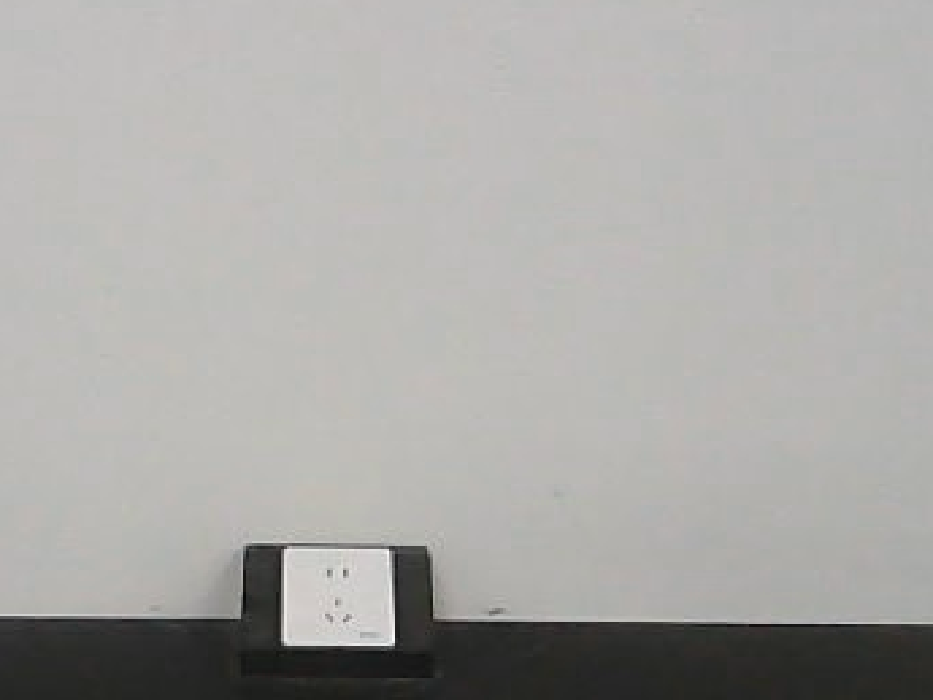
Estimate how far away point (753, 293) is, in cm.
97.4
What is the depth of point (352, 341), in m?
0.99
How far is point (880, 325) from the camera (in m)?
0.98
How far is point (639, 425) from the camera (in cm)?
100.6
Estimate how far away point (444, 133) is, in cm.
92.2
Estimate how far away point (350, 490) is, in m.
1.04
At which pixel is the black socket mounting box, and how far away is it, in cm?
(415, 655), 99.0 cm
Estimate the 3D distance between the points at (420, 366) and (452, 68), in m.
0.21
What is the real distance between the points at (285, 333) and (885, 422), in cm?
46.9
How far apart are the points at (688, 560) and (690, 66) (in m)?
0.38
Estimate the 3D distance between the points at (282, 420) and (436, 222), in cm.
18.9
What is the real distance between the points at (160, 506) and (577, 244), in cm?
37.5
